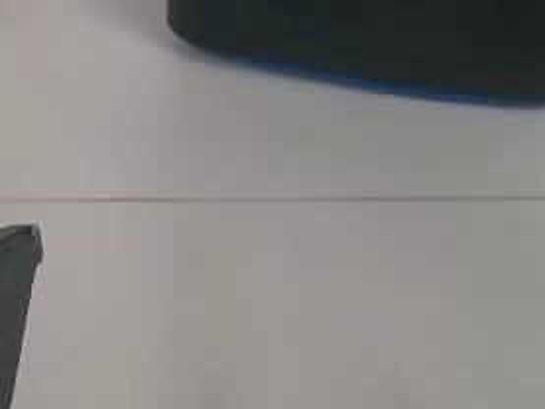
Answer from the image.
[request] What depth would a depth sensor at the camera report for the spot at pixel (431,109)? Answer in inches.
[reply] About 13.4 inches
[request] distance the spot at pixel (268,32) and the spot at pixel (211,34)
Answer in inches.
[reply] About 1.1 inches
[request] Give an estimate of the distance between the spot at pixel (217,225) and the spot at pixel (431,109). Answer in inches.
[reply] About 5.0 inches
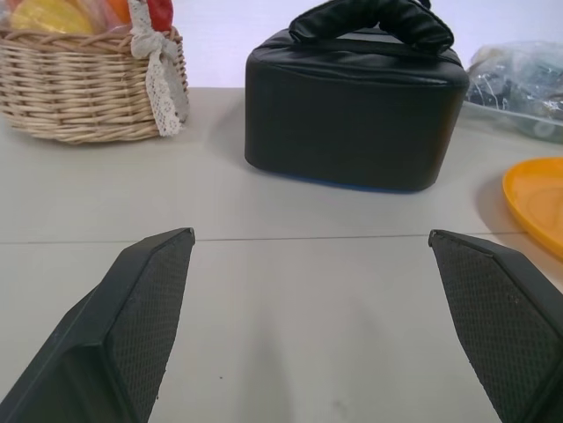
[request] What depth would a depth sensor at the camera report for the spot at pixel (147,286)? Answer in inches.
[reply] About 2.8 inches
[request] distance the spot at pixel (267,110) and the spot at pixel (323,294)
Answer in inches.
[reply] About 7.4 inches
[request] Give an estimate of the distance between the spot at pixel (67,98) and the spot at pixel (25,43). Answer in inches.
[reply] About 2.3 inches
